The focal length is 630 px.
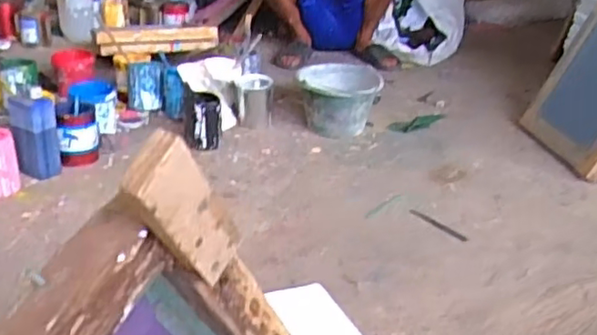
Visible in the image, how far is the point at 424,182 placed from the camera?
4.771 feet

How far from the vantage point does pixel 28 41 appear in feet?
6.86

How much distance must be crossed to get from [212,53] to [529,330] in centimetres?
116.0

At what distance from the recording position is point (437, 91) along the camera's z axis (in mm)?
1909

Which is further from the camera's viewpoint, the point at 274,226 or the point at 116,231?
the point at 274,226

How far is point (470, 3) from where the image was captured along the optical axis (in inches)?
95.26

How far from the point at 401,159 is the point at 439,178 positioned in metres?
0.12

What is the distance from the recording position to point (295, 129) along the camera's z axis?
1655 mm

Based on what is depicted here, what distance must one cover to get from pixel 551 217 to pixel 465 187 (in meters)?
0.19

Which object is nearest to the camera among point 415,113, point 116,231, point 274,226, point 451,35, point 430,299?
point 116,231

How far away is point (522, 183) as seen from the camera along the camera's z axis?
1.43 metres

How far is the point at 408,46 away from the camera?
83.51 inches

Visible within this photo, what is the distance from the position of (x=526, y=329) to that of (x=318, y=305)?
339 millimetres

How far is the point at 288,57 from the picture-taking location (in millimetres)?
2035

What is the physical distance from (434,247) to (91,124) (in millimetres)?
822

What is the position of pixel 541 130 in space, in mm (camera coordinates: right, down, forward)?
(606, -92, 1578)

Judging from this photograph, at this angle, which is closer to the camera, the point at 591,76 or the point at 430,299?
the point at 430,299

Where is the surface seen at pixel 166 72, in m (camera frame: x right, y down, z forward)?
(-0.350, -0.253, 1.687)

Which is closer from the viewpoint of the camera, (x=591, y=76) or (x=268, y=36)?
(x=591, y=76)

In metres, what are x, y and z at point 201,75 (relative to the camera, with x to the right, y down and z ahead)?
(-0.247, -0.236, 1.616)

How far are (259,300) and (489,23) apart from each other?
7.376ft

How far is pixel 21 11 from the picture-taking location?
6.918 ft

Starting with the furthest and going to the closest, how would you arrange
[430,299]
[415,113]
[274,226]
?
[415,113] → [274,226] → [430,299]
